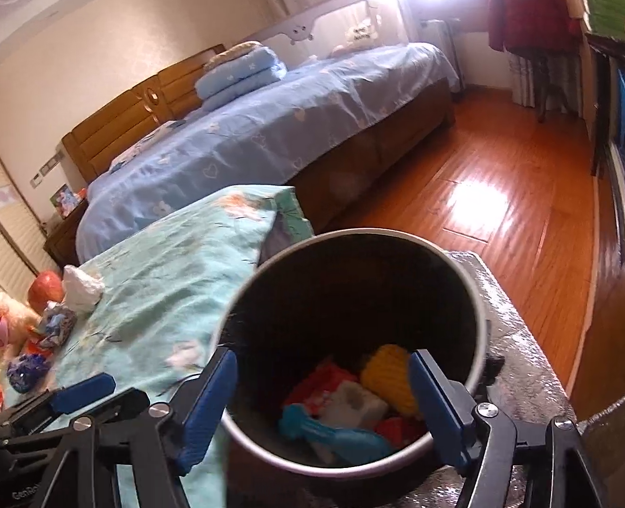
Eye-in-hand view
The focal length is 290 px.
Of the surface at (469, 178) and the surface at (496, 206), the lower depth value goes to the surface at (496, 206).
Judging by eye, the surface at (354, 186) is 102.6 centimeters from the camera.
The segment joining the surface at (445, 132) and the surface at (422, 294) has a length of 149.5 centimeters.
From where the picture was taken, the surface at (445, 132) is about 138.7 centimeters away.
Between the surface at (422, 294) and the surface at (325, 124), the one more in the foreground is the surface at (422, 294).
